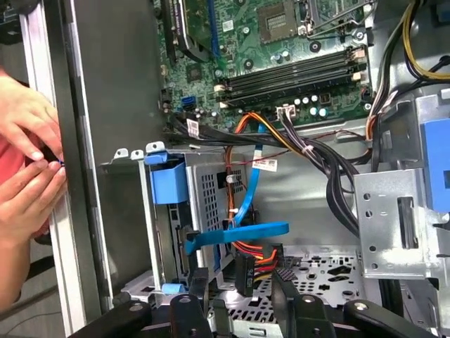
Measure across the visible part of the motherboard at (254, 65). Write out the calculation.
Actual span ≈ 24.5 cm
Edge pixels: (161, 65), (367, 65)
Span in the image = 367 − 161 = 206 px
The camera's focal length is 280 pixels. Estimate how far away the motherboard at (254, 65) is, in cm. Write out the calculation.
Distance = focal length × actual span ÷ span in the image = 280 × 24.5 ÷ 206 = 33.3 cm
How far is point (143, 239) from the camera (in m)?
0.30
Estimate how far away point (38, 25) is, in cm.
48.7
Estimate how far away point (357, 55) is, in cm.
26.7
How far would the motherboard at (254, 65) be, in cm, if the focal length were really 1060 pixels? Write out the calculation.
Distance = focal length × actual span ÷ span in the image = 1060 × 24.5 ÷ 206 = 126.1 cm
